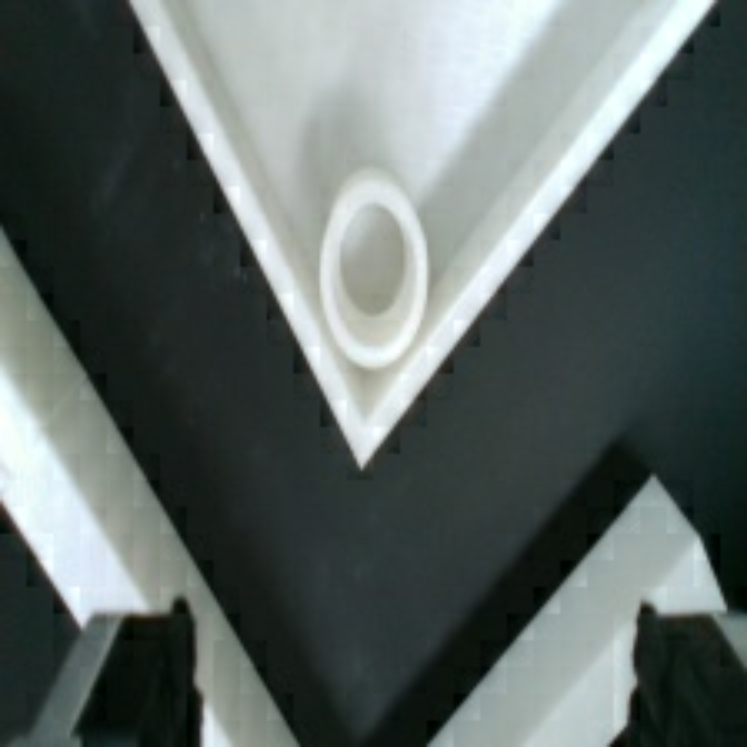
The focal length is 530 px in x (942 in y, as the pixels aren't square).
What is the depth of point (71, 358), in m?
0.181
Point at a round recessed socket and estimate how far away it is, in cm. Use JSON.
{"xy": [375, 251], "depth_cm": 18.4}
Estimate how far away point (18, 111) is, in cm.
17.2
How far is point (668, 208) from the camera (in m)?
0.188
